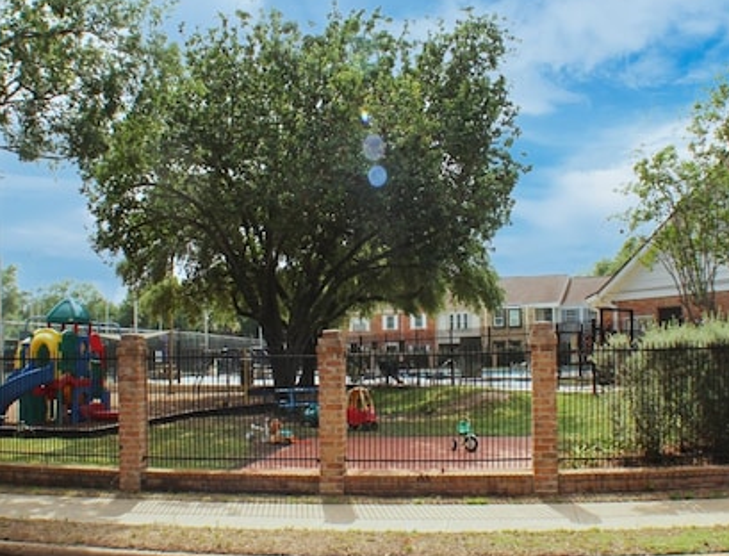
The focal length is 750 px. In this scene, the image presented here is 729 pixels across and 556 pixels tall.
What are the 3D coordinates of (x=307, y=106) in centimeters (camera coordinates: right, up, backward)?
(-147, 448, -1969)

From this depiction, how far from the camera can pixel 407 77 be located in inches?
807

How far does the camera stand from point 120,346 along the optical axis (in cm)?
1089

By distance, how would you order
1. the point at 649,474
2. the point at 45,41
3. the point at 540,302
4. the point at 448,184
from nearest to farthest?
the point at 649,474 → the point at 45,41 → the point at 448,184 → the point at 540,302

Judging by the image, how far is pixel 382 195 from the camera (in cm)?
1928

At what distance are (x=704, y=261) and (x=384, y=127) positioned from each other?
8.71 m

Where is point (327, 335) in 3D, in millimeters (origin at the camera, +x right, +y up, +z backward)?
(-503, -787, -10162)

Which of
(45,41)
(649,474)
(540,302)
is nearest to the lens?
(649,474)

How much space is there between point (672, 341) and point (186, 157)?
14.2m

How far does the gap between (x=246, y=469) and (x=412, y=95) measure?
11947mm

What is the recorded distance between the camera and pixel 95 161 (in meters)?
19.7

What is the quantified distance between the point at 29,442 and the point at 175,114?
31.5 ft

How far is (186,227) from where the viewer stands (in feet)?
78.8

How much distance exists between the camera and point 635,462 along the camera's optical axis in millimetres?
10391

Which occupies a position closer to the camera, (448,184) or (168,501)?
(168,501)

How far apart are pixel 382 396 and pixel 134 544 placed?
44.9 feet

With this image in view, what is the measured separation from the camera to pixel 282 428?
49.7 ft

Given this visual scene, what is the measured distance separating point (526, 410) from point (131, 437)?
400 inches

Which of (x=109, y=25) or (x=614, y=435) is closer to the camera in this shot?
(x=614, y=435)

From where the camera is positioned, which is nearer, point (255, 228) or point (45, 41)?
point (45, 41)

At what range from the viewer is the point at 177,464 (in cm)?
1143

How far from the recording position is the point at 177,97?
20251mm

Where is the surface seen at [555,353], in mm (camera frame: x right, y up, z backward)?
(2518, -998, -9739)
